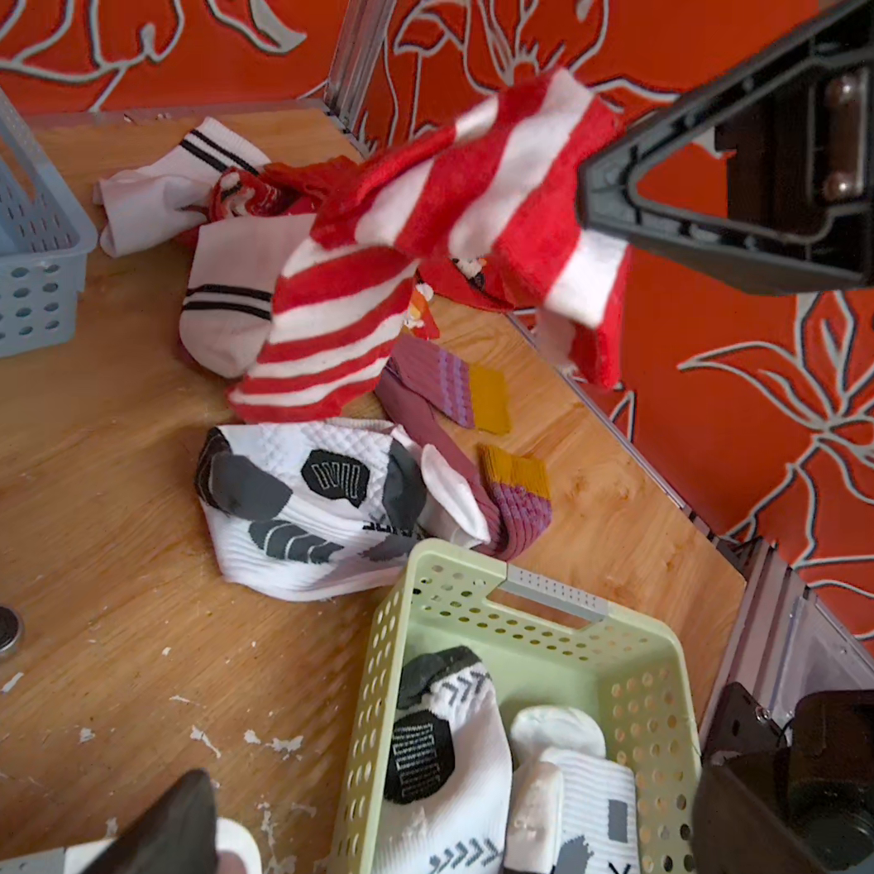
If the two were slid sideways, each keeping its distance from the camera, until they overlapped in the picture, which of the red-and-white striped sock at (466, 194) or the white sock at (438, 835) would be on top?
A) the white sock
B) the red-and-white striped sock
B
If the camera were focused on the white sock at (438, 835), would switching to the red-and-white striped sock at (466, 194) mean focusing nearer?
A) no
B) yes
B
